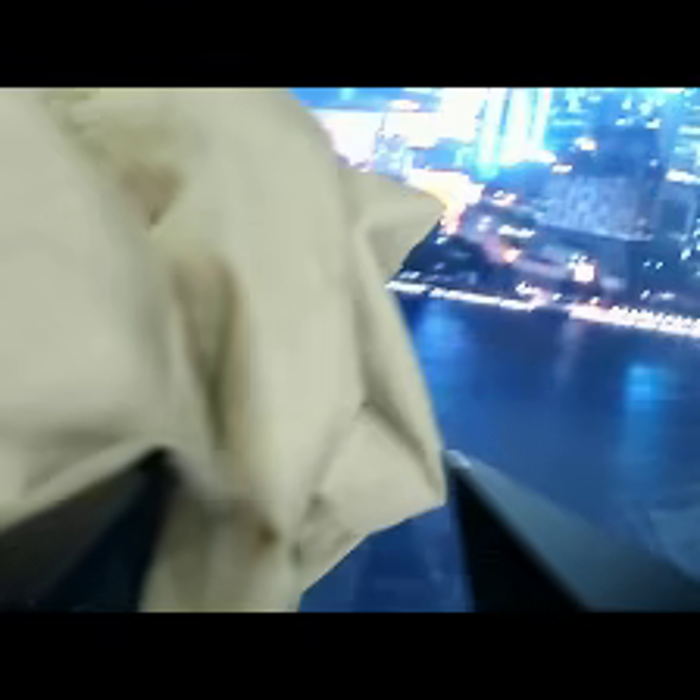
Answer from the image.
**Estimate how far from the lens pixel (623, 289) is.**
approximately 363 mm

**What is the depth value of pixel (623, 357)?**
approximately 367 mm

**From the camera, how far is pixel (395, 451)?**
approximately 319 mm

